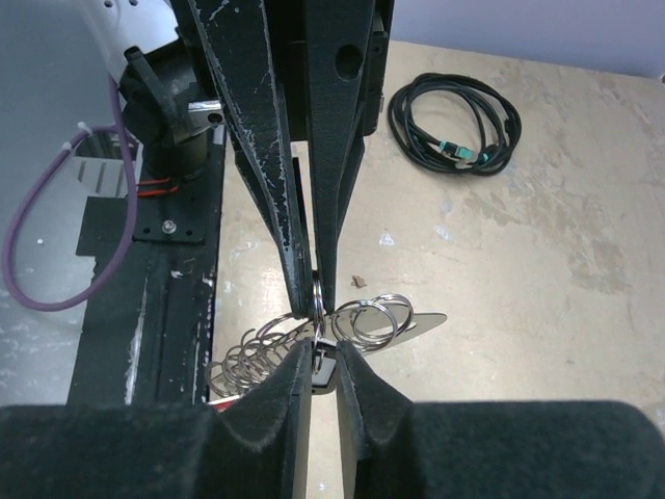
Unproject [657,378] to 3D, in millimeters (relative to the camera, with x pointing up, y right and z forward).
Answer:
(-142, 356, 489)

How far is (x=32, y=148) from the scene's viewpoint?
46.1 cm

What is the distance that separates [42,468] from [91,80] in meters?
0.589

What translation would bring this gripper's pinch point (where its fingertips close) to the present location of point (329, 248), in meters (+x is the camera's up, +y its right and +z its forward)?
(0.028, 0.002, -0.003)

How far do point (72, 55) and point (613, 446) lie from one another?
64.1cm

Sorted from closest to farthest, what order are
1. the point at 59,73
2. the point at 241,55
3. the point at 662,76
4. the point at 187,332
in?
1. the point at 241,55
2. the point at 187,332
3. the point at 59,73
4. the point at 662,76

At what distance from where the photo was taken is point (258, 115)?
13.1 cm

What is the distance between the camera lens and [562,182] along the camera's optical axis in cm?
60.1

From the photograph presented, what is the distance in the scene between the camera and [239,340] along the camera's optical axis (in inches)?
16.51

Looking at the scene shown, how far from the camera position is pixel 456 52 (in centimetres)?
68.4

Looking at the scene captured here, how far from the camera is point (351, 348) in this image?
124 millimetres

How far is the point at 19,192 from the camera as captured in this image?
437 millimetres

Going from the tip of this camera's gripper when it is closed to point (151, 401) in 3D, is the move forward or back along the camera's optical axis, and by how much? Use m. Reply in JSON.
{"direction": "forward", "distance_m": 0.228}

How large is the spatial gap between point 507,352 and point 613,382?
0.404 feet

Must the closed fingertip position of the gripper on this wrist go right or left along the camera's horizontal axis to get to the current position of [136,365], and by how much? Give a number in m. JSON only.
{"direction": "left", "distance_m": 0.167}

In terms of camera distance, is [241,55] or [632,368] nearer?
[241,55]

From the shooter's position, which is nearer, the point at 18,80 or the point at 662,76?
the point at 18,80

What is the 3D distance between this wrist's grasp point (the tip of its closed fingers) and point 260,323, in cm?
29.3

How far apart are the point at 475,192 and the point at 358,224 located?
163 mm

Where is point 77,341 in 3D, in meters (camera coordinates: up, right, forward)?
(-0.079, -0.220, 0.385)

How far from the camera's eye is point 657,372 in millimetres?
492

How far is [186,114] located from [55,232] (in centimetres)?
18.0

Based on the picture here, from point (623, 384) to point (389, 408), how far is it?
51.0cm

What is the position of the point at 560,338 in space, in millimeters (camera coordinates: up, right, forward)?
(-97, 248, 488)

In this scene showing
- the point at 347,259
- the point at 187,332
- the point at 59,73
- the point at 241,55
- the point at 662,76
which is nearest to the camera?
the point at 241,55

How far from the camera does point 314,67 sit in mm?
127

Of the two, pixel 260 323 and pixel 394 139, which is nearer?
pixel 260 323
